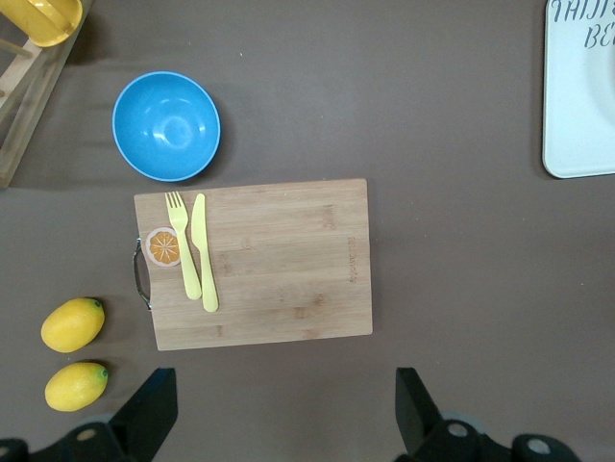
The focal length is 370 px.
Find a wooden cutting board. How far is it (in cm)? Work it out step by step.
Location: (289, 243)
Edges: (149, 272), (369, 256)
Span in the image = √((369 - 149)² + (272 - 256)²) = 221 px
Actual span ≈ 32.0 cm
Distance = focal length × actual span / span in the image = 370 × 32.0 / 221 = 53.6 cm
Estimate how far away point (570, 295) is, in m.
0.587
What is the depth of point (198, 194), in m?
0.521
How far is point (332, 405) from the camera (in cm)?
60.2
